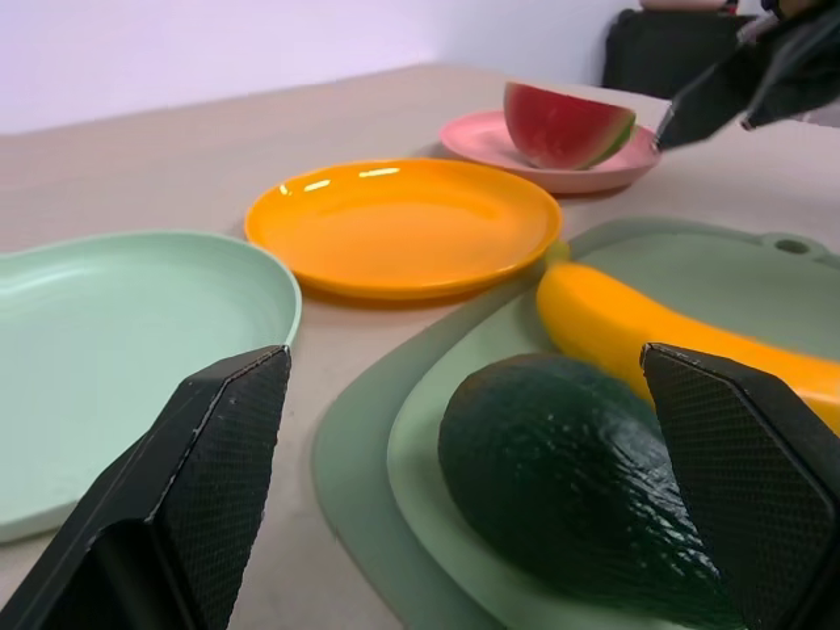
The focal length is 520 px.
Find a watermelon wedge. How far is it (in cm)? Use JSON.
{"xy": [566, 126], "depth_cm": 36.6}
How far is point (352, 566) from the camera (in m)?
0.14
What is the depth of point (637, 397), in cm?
12.2
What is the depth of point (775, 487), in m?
0.06
